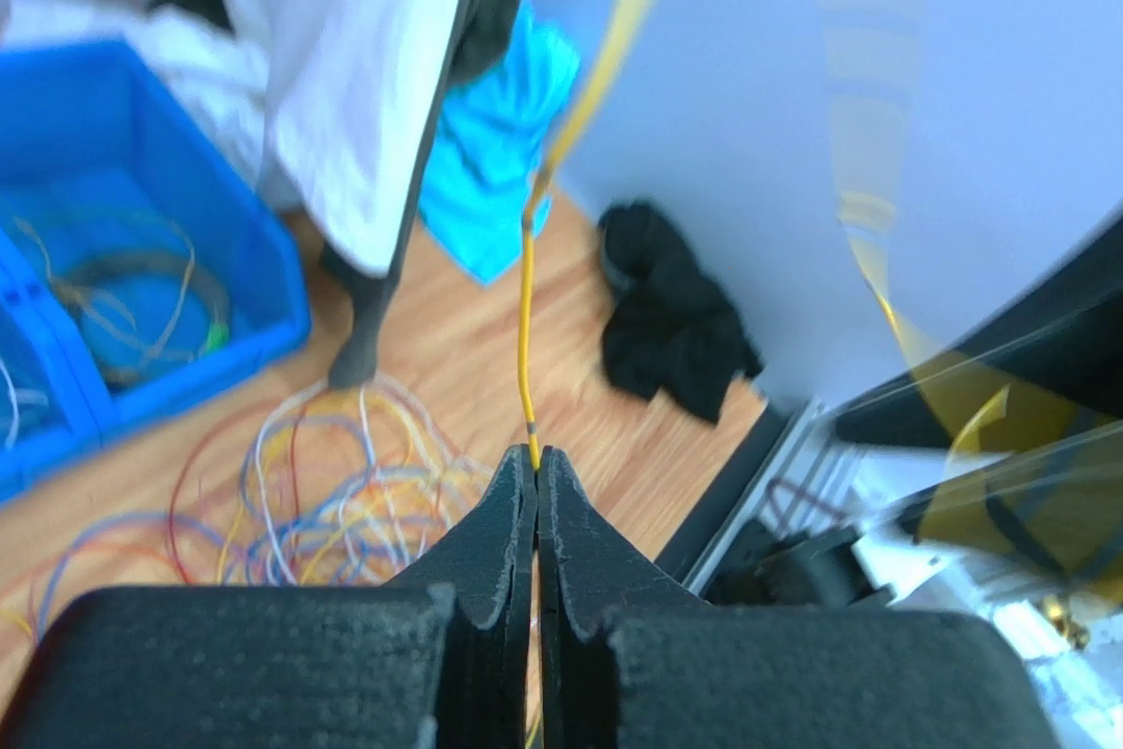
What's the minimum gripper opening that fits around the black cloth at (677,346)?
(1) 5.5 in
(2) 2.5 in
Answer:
(1)
